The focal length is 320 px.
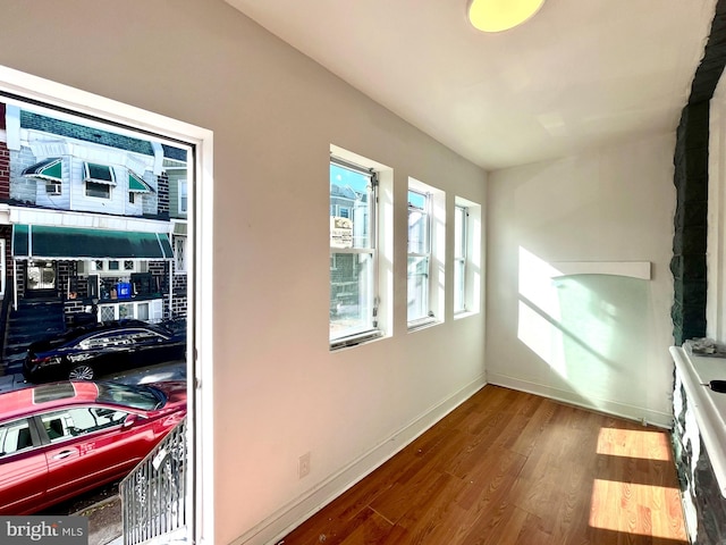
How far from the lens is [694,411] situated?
4.42ft

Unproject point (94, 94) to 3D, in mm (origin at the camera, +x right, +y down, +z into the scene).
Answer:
(-919, -608, 1099)

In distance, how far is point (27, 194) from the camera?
1.13 metres

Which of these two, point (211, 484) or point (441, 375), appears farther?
point (441, 375)

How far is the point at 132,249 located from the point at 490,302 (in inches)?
144

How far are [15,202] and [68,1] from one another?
69cm

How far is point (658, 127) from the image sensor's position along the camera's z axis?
2.71m

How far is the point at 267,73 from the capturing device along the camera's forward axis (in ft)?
5.27

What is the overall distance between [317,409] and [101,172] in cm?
158

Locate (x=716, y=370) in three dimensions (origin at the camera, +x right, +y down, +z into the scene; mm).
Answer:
(1841, 511, 1670)

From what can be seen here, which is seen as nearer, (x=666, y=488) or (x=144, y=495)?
(x=144, y=495)

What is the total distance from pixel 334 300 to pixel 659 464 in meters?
2.68

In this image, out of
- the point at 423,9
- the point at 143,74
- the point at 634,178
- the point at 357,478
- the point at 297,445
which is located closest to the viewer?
the point at 143,74

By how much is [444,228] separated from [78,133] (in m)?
2.68

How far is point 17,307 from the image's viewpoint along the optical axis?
1.13 metres

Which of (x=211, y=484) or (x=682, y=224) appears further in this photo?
(x=682, y=224)

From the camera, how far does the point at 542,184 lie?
3512 mm

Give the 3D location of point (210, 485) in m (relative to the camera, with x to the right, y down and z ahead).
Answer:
(-0.69, 0.96, 1.45)

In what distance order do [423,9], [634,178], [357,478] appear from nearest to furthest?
[423,9], [357,478], [634,178]

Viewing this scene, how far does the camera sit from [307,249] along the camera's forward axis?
1.83m

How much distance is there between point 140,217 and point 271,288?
66 cm

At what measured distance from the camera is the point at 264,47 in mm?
1590

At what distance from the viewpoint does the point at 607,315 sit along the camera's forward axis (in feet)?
10.4
